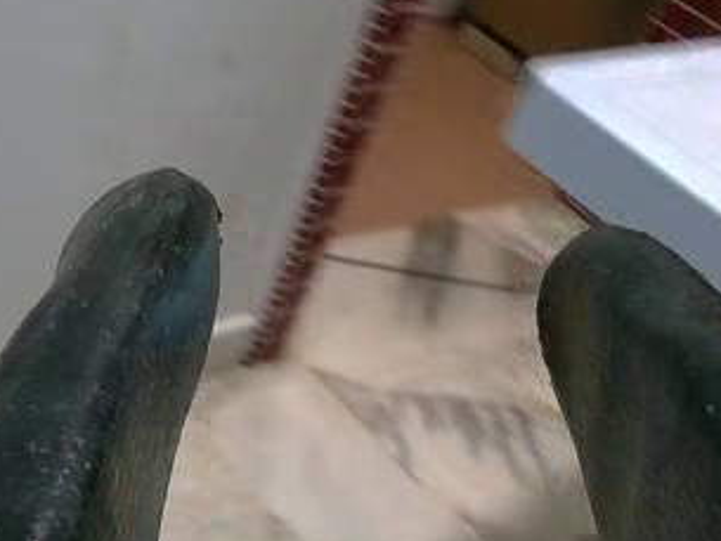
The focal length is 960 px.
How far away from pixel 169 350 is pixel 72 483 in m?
0.022

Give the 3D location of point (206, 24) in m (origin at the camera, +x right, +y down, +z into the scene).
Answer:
(-0.144, -0.228, 0.868)

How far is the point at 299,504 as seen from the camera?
45.47 inches

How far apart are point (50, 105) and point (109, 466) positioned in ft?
2.690

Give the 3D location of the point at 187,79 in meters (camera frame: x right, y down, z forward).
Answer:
(-0.166, -0.183, 0.896)

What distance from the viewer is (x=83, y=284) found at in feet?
0.255

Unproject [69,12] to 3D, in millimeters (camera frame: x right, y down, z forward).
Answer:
(-246, -217, 779)

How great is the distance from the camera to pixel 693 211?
47.3 cm

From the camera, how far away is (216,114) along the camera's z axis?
951mm

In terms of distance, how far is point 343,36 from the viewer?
0.991 metres

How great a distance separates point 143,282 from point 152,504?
1.8cm

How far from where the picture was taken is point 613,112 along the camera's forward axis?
50.5 centimetres

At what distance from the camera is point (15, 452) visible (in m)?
0.060

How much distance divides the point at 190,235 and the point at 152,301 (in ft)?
0.053

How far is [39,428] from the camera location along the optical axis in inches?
2.44

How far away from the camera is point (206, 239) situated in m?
0.097
